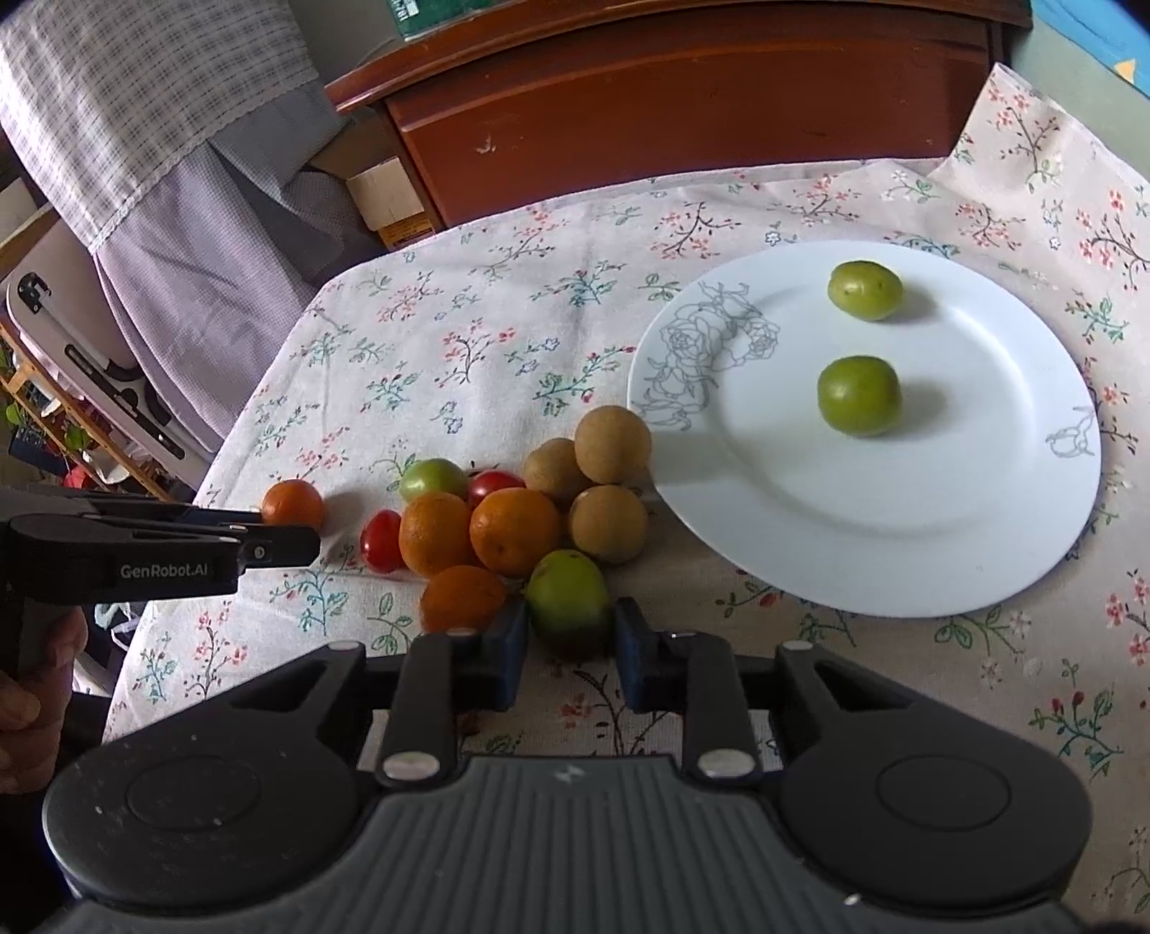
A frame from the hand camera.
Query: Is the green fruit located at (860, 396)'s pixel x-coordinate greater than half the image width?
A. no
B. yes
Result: B. yes
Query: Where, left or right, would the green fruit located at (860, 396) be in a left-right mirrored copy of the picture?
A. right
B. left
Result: B. left
